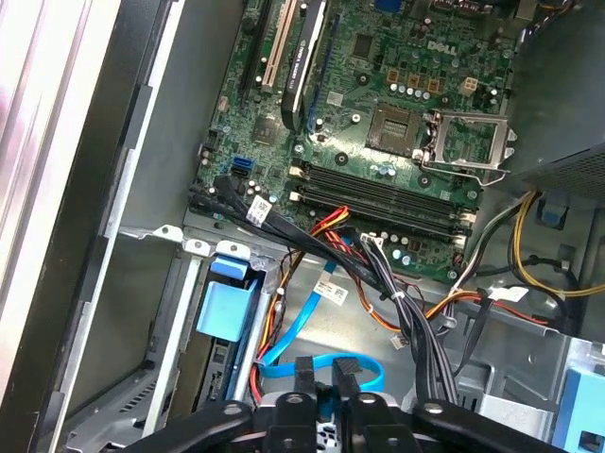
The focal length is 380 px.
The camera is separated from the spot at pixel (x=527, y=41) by 336 millimeters.
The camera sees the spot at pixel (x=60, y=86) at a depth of 363 millimeters.
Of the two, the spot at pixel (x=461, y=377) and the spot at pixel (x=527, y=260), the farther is the spot at pixel (x=527, y=260).
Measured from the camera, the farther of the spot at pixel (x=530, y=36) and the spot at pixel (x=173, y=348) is the spot at pixel (x=530, y=36).
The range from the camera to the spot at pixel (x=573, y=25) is 272 millimeters.
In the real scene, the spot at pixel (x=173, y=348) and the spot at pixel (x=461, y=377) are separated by 194 millimeters, point to point.
